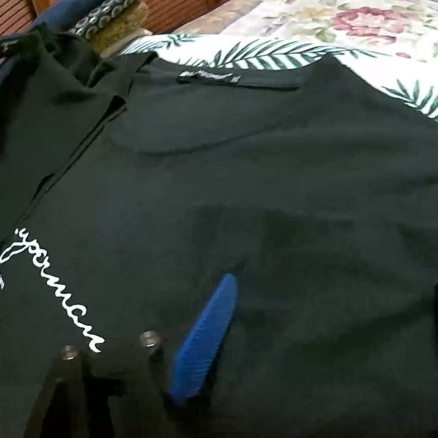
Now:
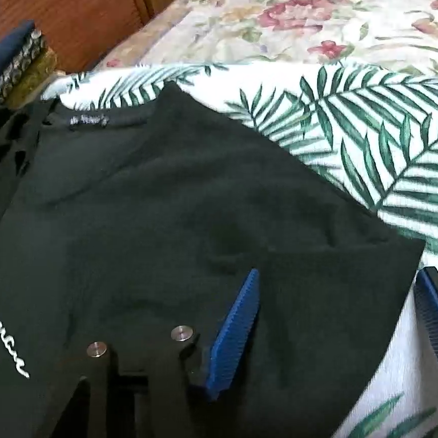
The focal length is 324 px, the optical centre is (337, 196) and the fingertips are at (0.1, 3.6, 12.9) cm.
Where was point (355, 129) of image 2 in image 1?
out of view
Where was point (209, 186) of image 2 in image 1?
[391, 160]
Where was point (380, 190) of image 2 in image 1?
out of view
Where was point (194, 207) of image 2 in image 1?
[375, 178]
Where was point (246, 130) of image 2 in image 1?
[423, 117]
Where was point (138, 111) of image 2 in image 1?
[284, 76]
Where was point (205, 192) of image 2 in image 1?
[387, 165]
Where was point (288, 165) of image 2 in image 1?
out of view
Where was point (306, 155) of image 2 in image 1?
out of view
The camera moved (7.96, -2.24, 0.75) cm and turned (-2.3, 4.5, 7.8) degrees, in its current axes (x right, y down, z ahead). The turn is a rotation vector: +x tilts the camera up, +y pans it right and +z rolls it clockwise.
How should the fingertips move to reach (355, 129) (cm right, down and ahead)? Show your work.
Match in image 1: out of view, so can't triangulate
Depth ≈ 18.5 cm
Right of the camera = (x - centre x) * depth / focal length = (355 - 337) * 18.5 / 324 = 1.0 cm
Down from the camera = (y - centre y) * depth / focal length = (129 - 196) * 18.5 / 324 = -3.8 cm
Offset = (right, down, depth) - fingertips = (1.0, -3.8, 18.5) - (0.1, 3.6, 12.9) = (0.9, -7.4, 5.6) cm
If I closed now, would that point be between the fingertips? no
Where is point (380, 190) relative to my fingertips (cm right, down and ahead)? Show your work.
Match in image 1: out of view, so can't triangulate
Depth ≈ 15.9 cm
Right of the camera = (x - centre x) * depth / focal length = (380 - 337) * 15.9 / 324 = 2.1 cm
Down from the camera = (y - centre y) * depth / focal length = (190 - 196) * 15.9 / 324 = -0.3 cm
Offset = (right, down, depth) - fingertips = (2.1, -0.3, 15.9) - (0.1, 3.6, 12.9) = (2.0, -3.9, 3.0) cm
If I closed now, would that point be between the fingertips? no
